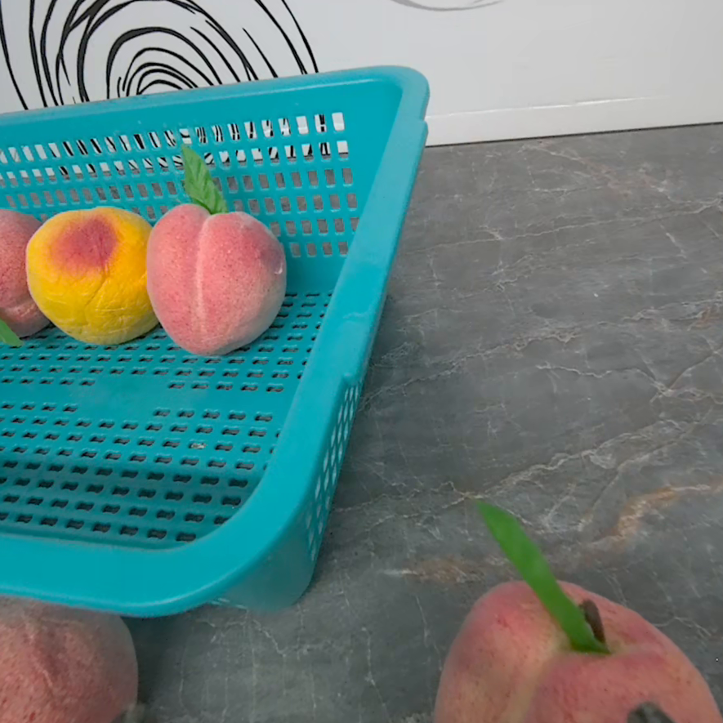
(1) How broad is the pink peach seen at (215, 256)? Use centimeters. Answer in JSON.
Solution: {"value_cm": 6.8}
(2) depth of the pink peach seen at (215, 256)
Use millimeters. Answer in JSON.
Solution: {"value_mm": 273}
